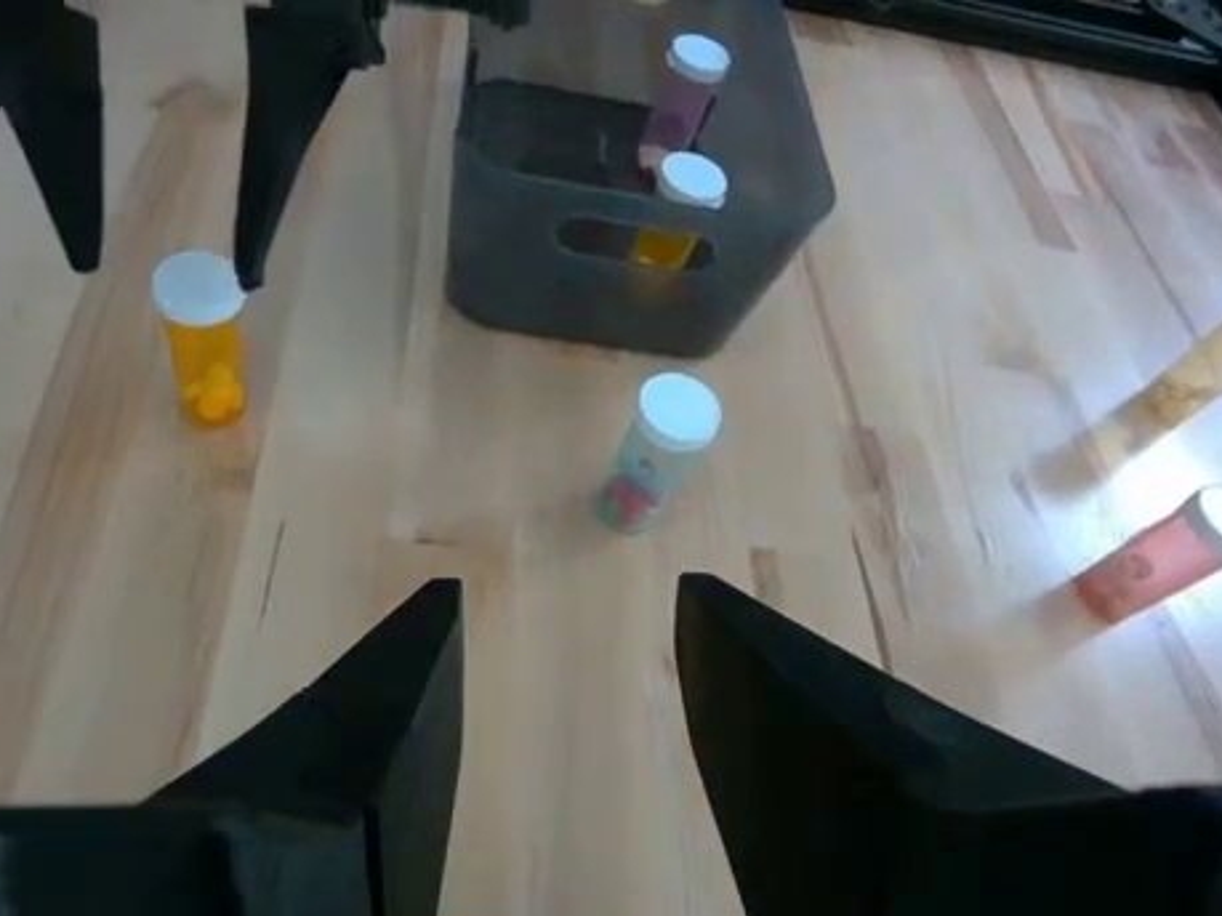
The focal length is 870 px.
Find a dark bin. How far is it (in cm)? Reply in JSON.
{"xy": [555, 201], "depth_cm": 29.3}
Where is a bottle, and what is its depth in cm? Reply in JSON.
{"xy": [195, 280], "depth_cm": 25.8}
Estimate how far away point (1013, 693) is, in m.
0.301
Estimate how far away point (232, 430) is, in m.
0.303
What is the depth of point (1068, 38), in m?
0.579
